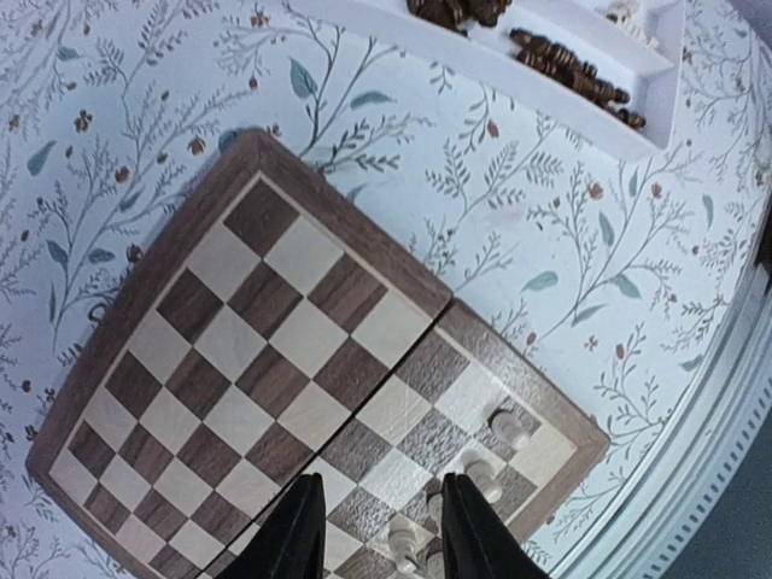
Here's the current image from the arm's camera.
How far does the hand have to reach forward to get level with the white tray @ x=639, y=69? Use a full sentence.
Projected onto the approach axis, the distance from the fingertips to the white tray @ x=639, y=69 comes to 22.0 cm.
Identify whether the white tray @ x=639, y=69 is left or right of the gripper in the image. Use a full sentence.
The white tray @ x=639, y=69 lies to the gripper's right.
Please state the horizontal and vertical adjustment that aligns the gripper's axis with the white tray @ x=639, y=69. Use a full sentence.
To center the white tray @ x=639, y=69 on the tool axis, the gripper moves 19.0 cm right and 12.9 cm up.
